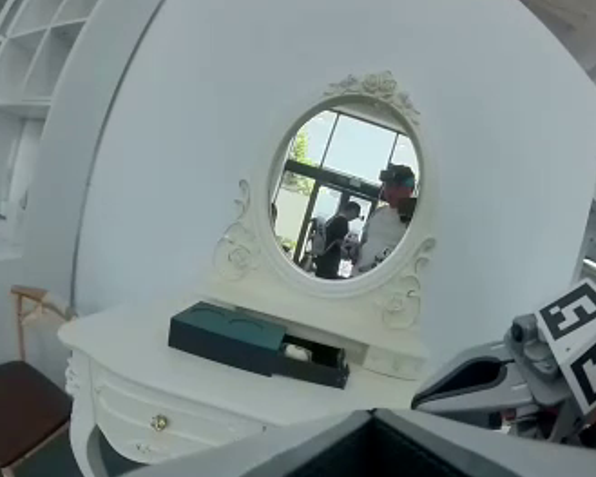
- Could you work out the distance between the box located at (252, 340) and the point at (337, 260)? Roughly is fine. Answer in a sentence.
- The box located at (252, 340) and the point at (337, 260) are 416mm apart.
- The point at (187, 461) from the point at (265, 138), distance? Roughly is fine. Answer in a sentence.
- Measured in 3D, the distance from the point at (187, 461) to the point at (265, 138) is 957mm.
- The point at (368, 356) or the box located at (252, 340), farther from camera? Answer in a sentence.
- Checking the point at (368, 356) against the box located at (252, 340), the farther from the camera turns out to be the point at (368, 356).
- Which is nearer in depth, the point at (459, 476) or the point at (355, 223)? Answer in a sentence.
- Comparing the point at (459, 476) with the point at (355, 223), the nearer to the camera is the point at (459, 476).
- depth of the point at (187, 461)
Roughly is fine. Answer in a sentence.
- The range from the camera to the point at (187, 461) is 65mm.
